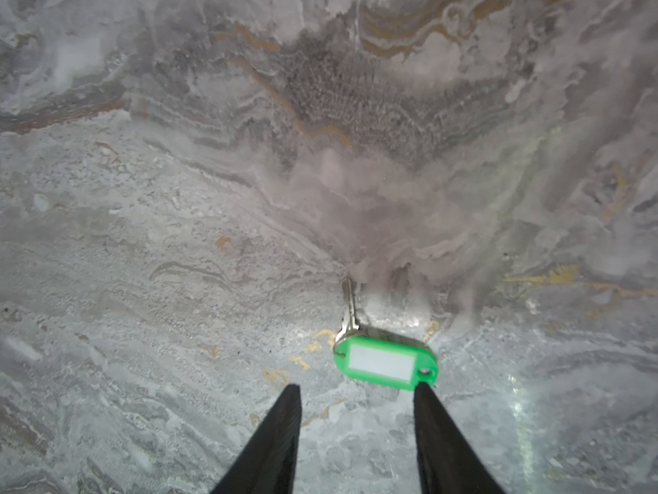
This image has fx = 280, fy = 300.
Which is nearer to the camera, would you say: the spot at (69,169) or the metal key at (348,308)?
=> The metal key at (348,308).
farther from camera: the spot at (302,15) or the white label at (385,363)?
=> The white label at (385,363).
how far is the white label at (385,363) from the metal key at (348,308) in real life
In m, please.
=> 0.029 m.
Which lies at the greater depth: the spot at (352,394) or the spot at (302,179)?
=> The spot at (352,394).
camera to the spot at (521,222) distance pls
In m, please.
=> 0.100 m.
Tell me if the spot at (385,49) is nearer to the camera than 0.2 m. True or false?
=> True.
